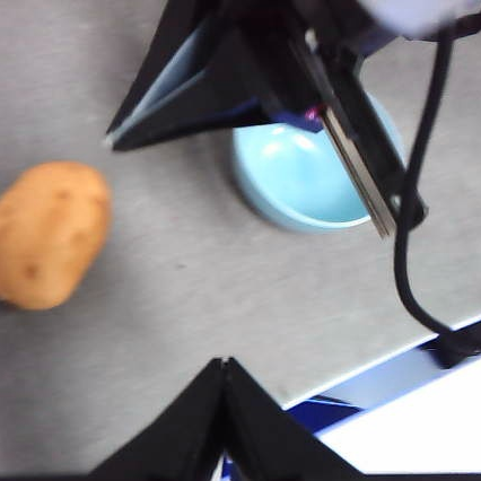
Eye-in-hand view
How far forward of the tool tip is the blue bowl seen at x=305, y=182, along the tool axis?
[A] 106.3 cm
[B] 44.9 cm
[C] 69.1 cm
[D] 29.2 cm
[D]
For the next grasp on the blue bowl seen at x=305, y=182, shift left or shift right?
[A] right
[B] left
[A]
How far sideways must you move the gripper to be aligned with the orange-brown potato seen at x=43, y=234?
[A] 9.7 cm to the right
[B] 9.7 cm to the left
[B]
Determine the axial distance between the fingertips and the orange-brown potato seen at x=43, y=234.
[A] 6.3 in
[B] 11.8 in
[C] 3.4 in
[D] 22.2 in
[A]
